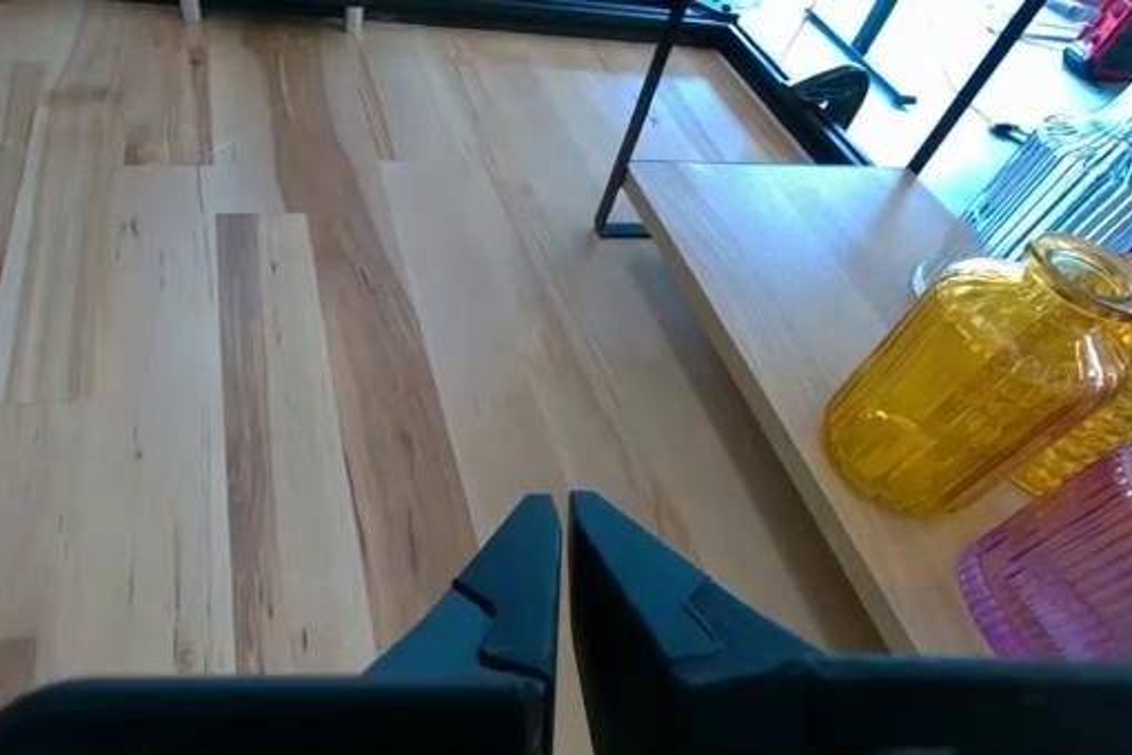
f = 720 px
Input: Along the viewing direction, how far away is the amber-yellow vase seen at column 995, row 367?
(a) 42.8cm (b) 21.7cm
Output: b
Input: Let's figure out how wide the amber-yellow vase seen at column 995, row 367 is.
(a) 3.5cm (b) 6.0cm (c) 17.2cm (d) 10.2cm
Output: b
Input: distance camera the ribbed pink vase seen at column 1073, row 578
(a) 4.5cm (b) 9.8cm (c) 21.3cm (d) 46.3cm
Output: c
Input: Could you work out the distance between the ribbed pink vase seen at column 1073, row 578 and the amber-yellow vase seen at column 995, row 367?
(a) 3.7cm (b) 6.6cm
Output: b
